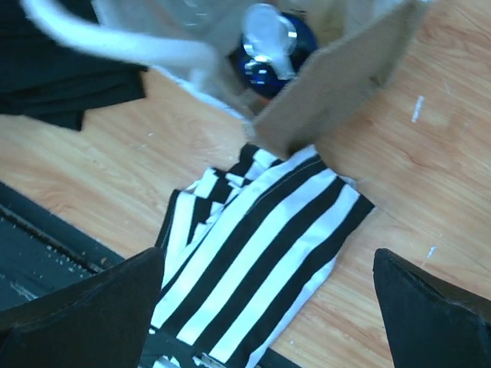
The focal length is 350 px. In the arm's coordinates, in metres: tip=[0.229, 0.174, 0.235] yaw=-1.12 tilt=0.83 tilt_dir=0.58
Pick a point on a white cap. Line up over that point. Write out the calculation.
White cap: at (263, 30)
Spot straight below the gripper: (302, 224)
Error right in the picture ~ -0.009 m
Error up in the picture ~ 0.114 m
Picture right, in the arm's axes = (cos(yaw), sin(yaw)) = (cos(-1.12), sin(-1.12)) = (0.436, -0.900)
Picture up, in the arm's axes = (-sin(yaw), cos(yaw)) = (0.900, 0.436)
Move = error right * picture right + error up * picture up = -0.009 * (0.436, -0.900) + 0.114 * (0.900, 0.436) = (0.099, 0.058) m
Target = tip + move = (0.229, 0.174) + (0.099, 0.058) = (0.328, 0.232) m
Length of the move = sqrt(0.099**2 + 0.058**2) = 0.115 m
Already lined up (within 0.02 m)? 0.115 >= 0.02, so no
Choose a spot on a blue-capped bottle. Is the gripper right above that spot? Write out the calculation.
Blue-capped bottle: at (278, 42)
Spot straight below the gripper: (302, 224)
Error right in the picture ~ -0.002 m
Error up in the picture ~ 0.109 m
Picture right, in the arm's axes = (cos(yaw), sin(yaw)) = (cos(-1.12), sin(-1.12)) = (0.436, -0.900)
Picture up, in the arm's axes = (-sin(yaw), cos(yaw)) = (0.900, 0.436)
Move = error right * picture right + error up * picture up = -0.002 * (0.436, -0.900) + 0.109 * (0.900, 0.436) = (0.097, 0.049) m
Target = tip + move = (0.229, 0.174) + (0.097, 0.049) = (0.326, 0.223) m
Length of the move = sqrt(0.097**2 + 0.049**2) = 0.109 m
Lined up (within 0.02 m)? 0.109 >= 0.02, so no
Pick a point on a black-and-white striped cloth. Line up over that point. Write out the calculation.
Black-and-white striped cloth: at (253, 236)
Spot straight below the gripper: (302, 224)
Error right in the picture ~ -0.050 m
Error up in the picture ~ -0.014 m
Picture right, in the arm's axes = (cos(yaw), sin(yaw)) = (cos(-1.12), sin(-1.12)) = (0.436, -0.900)
Picture up, in the arm's axes = (-sin(yaw), cos(yaw)) = (0.900, 0.436)
Move = error right * picture right + error up * picture up = -0.050 * (0.436, -0.900) + (-0.014) * (0.900, 0.436) = (-0.034, 0.039) m
Target = tip + move = (0.229, 0.174) + (-0.034, 0.039) = (0.195, 0.213) m
Length of the move = sqrt((-0.034)**2 + 0.039**2) = 0.052 m
Already lined up (within 0.02 m)? 0.052 >= 0.02, so no
